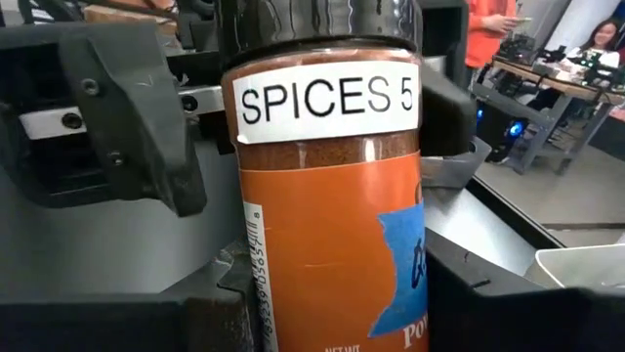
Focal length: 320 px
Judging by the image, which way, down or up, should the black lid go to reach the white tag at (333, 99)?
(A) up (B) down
B
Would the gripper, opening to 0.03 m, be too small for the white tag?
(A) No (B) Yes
A
